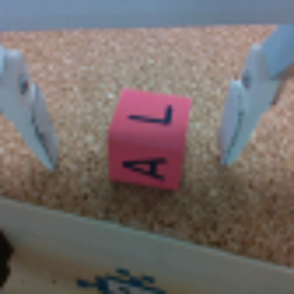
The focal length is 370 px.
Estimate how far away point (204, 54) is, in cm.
26.0
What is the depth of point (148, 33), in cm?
27.5
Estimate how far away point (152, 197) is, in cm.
18.7
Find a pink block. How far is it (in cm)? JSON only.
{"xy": [148, 134], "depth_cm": 15.9}
